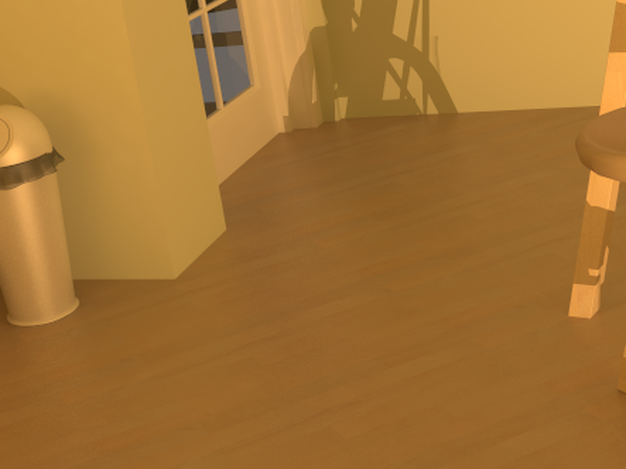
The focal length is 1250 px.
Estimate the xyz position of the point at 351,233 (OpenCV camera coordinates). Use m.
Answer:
(0.10, 0.00, 3.37)

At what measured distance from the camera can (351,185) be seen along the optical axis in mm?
3745

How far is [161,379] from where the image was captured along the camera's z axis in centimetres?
272

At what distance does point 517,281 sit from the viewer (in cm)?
292

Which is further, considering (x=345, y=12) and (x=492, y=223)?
(x=345, y=12)

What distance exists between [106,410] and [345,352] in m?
0.51

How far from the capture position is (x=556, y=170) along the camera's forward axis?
3.60 metres

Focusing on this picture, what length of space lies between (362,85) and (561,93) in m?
0.70

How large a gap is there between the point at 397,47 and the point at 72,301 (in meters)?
1.65

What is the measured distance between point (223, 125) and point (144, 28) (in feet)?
2.94

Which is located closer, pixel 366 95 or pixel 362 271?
pixel 362 271

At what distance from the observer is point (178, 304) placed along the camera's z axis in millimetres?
3093

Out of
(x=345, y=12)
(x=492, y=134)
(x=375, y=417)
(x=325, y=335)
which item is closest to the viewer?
(x=375, y=417)

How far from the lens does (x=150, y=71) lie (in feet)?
10.3

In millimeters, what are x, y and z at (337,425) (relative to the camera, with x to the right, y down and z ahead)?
(46, 364, 2419)

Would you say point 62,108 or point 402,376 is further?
point 62,108

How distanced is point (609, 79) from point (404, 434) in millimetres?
836

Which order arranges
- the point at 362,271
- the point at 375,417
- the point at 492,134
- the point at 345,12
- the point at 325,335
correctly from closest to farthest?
1. the point at 375,417
2. the point at 325,335
3. the point at 362,271
4. the point at 492,134
5. the point at 345,12

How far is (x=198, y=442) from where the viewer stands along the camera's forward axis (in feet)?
8.01

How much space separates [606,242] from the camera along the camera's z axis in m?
2.66

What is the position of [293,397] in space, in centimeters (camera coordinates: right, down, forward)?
(-4, 33, 255)

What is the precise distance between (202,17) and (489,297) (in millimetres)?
1506

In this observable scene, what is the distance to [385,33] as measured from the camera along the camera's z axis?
4.29 metres
